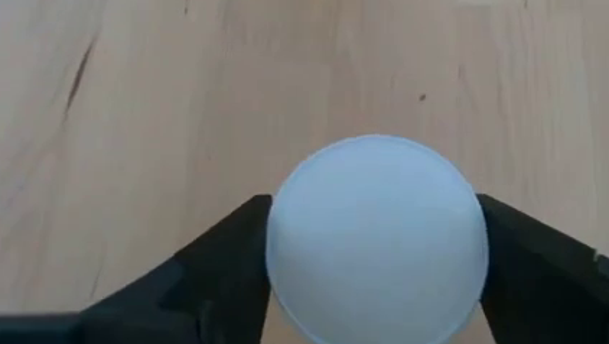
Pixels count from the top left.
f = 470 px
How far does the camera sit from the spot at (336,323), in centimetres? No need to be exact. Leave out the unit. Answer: 9
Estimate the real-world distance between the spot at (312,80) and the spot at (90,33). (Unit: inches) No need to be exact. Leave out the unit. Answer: 4
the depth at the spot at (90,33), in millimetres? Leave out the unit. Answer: 187
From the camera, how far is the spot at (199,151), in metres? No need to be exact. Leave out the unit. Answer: 0.17
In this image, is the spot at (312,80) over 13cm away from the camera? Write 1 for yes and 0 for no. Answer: 1
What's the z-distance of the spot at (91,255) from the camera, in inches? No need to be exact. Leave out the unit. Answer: 7
